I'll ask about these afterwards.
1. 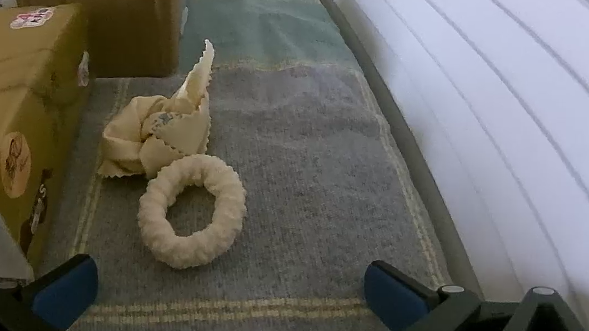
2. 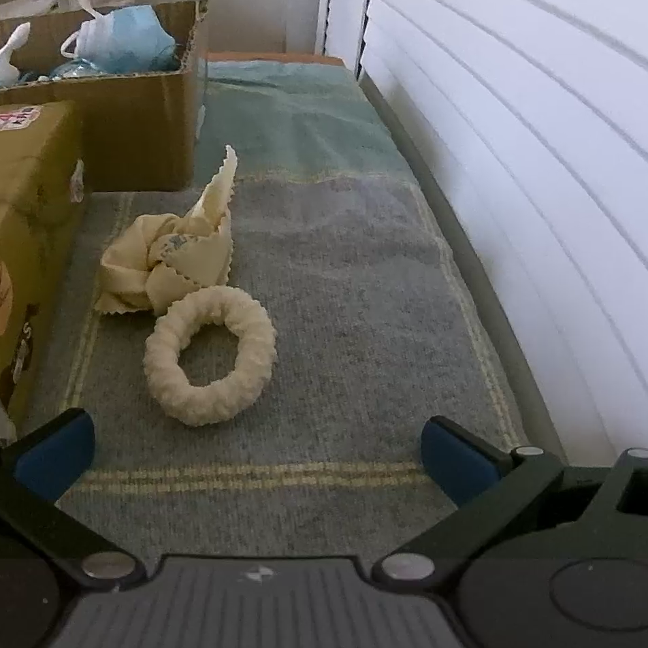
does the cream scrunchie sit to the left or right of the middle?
left
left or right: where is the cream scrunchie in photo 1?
left
